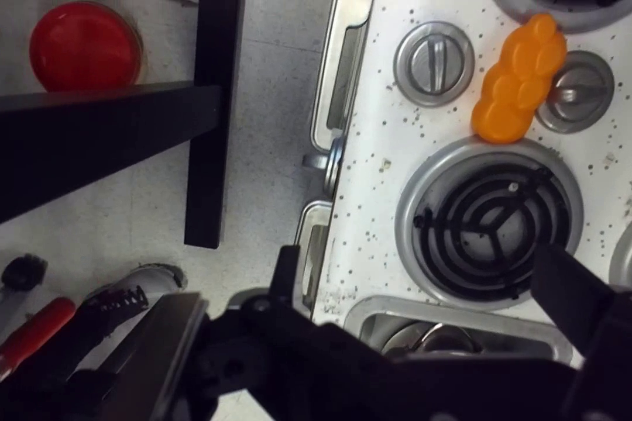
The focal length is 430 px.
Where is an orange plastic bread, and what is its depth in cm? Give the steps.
Pixel: (518, 78)
Edge pixels: (495, 64), (547, 95)
Span in the image = sqrt((547 - 495)^2 + (95 - 64)^2) = 61 px
Physical span ≈ 4.0 cm
Distance = focal length * physical span / span in the image = 430 * 4.0 / 61 = 28.2 cm
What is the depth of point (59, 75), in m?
0.81
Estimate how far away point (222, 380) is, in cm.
9.7
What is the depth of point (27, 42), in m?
0.83
